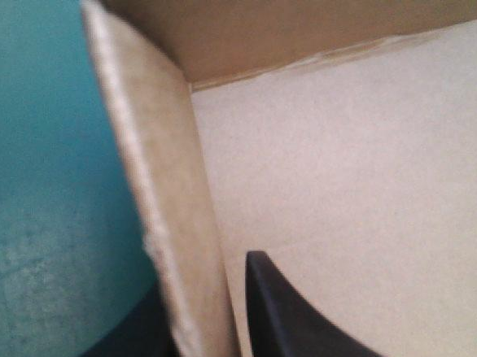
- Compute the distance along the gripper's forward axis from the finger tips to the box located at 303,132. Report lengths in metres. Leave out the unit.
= 0.056
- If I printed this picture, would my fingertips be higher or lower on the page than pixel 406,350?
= higher
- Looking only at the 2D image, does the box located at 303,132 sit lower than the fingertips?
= no
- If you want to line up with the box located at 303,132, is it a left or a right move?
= right
